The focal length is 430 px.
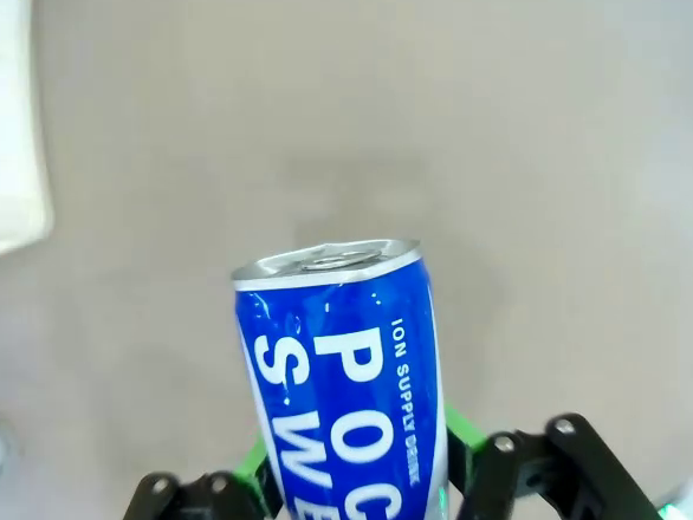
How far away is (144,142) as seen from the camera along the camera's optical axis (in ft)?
0.811

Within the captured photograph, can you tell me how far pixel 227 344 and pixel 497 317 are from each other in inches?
7.05

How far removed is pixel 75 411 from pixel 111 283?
0.368 feet

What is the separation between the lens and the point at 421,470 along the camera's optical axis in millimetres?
95

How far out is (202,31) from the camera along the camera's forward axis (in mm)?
239

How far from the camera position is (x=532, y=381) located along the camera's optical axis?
28.2 cm

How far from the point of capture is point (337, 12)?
24.3 cm

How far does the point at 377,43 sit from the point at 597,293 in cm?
23.2

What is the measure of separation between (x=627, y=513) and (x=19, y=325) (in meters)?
0.363

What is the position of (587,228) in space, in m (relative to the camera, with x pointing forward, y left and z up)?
(0.271, -0.170, 0.023)

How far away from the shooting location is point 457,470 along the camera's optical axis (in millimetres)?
106

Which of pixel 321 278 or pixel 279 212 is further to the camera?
pixel 279 212

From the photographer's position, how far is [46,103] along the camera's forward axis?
9.27 inches

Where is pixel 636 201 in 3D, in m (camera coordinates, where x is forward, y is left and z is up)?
(0.271, -0.219, 0.046)

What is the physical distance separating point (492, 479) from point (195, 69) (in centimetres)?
26.6

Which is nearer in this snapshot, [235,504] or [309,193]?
[235,504]

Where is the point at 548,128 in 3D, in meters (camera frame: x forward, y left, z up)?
(0.260, -0.137, 0.090)

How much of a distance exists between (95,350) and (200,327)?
8.5cm

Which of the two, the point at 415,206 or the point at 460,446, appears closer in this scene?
the point at 460,446

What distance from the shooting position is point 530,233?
269mm

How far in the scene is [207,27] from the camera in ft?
0.785
